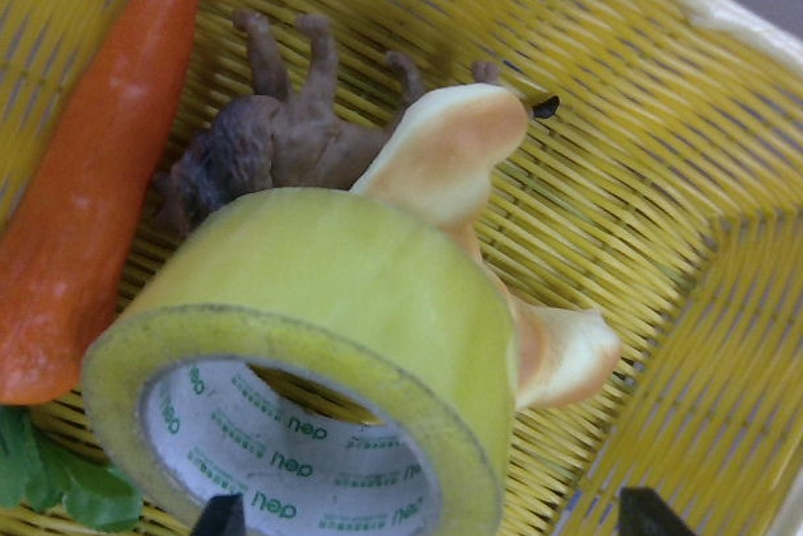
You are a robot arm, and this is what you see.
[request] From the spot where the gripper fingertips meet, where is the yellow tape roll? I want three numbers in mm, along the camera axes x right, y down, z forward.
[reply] (-26, -41, -31)
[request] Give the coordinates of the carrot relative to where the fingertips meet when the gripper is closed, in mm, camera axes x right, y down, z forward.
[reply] (-109, -54, 17)
